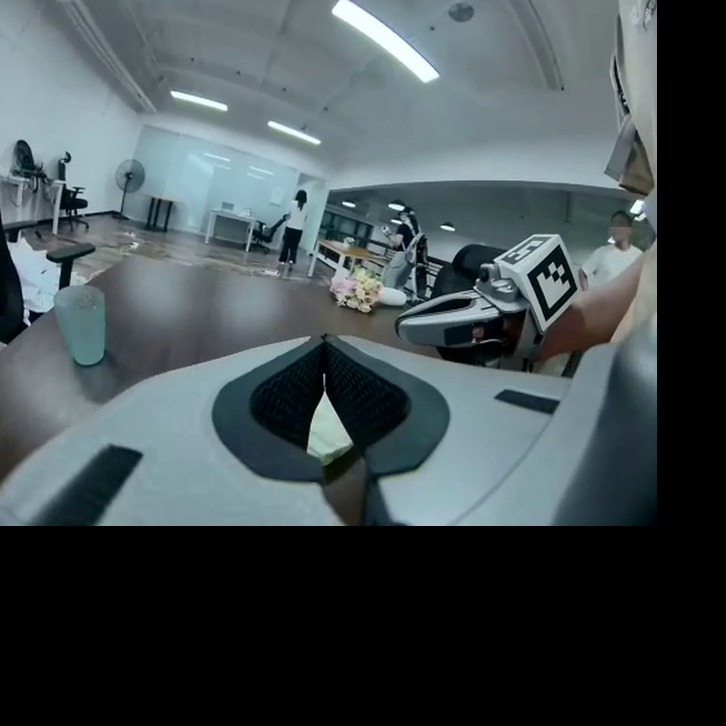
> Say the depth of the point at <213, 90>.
304 centimeters
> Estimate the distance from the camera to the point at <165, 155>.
328 centimeters
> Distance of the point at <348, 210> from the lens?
545 centimeters
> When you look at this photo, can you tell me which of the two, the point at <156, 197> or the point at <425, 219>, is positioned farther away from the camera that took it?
the point at <425, 219>
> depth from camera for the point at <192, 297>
45 centimeters
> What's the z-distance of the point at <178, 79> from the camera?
248 centimeters
